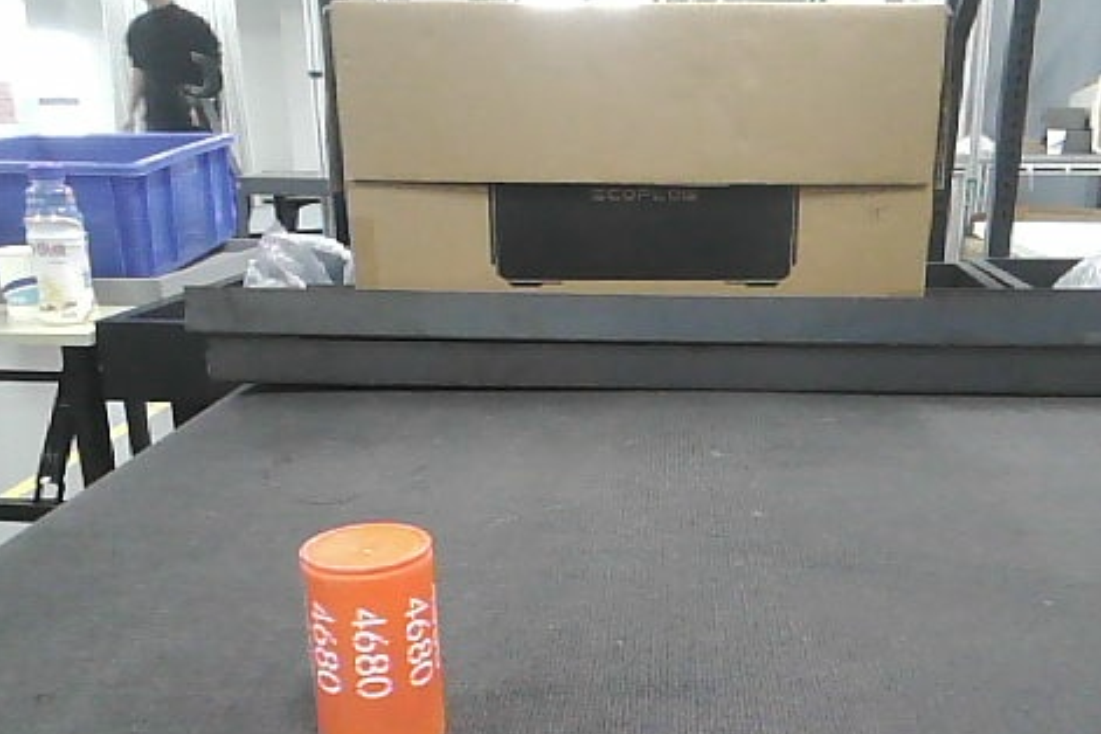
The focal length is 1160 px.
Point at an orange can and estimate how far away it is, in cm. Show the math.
Location: (370, 571)
Endpoints: (311, 652), (437, 639)
Apparent span = sqrt((437 - 311)^2 + (652 - 639)^2) = 127 px
True span: about 4.4 cm
Distance from the camera = focal length * true span / apparent span = 1160 * 4.4 / 127 = 40.2 cm
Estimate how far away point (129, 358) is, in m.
1.368
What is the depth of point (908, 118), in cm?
89.3
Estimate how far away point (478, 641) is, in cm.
51.8
